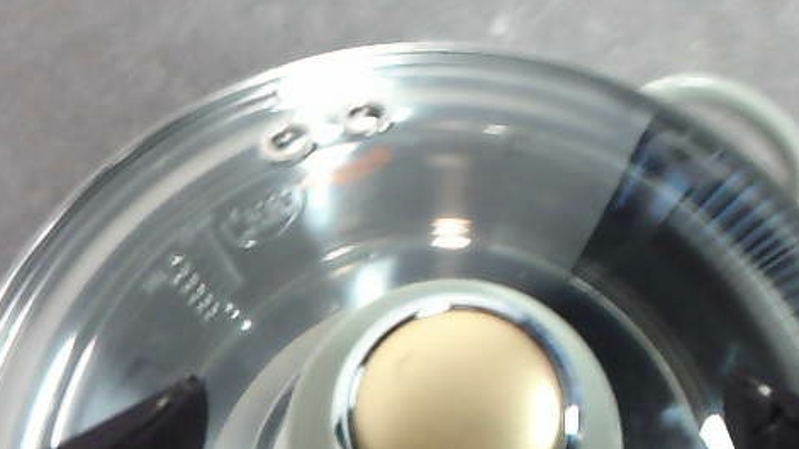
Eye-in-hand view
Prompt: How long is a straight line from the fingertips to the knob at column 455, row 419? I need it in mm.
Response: 8

